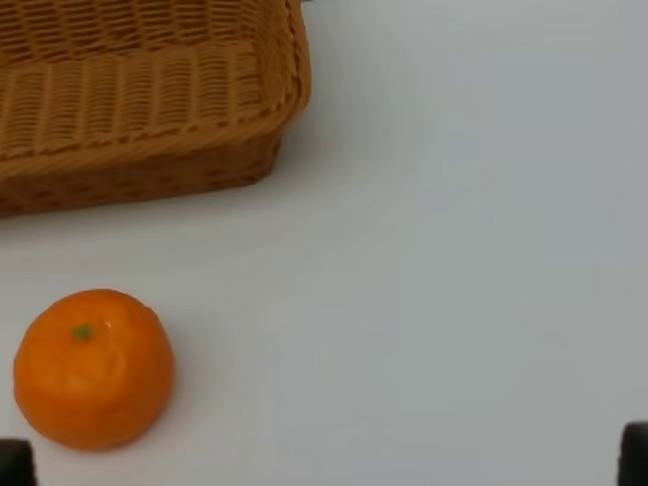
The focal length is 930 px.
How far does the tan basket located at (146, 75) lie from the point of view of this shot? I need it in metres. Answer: around 0.643 m
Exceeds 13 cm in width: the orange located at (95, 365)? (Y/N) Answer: N
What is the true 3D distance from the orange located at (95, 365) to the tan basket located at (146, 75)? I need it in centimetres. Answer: around 28.9 cm
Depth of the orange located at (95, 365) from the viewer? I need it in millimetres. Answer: around 410 mm
